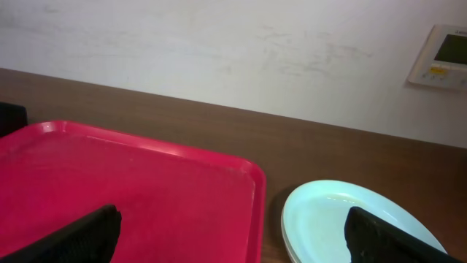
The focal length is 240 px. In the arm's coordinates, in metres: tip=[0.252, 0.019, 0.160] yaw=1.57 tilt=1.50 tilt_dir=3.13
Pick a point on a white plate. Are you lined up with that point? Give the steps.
White plate: pixel (319, 201)
Spot straight below the gripper: below the image
Gap right in the image ≈ 0.151 m
Gap up in the image ≈ 0.190 m
Image right, in the arm's axes = (cos(yaw), sin(yaw)) = (cos(1.57), sin(1.57)) = (0.001, 1.000)
Image up, in the arm's axes = (-sin(yaw), cos(yaw)) = (-1.000, 0.001)
Move = gap right * image right + gap up * image up = 0.151 * (0.001, 1.000) + 0.190 * (-1.000, 0.001) = (-0.190, 0.151) m
Target = tip + move = (0.252, 0.019) + (-0.190, 0.151) = (0.062, 0.170) m
Distance to move = sqrt((-0.190)^2 + 0.151^2) = 0.243 m
Lined up (within 0.02 m)? 0.243 >= 0.02, so no
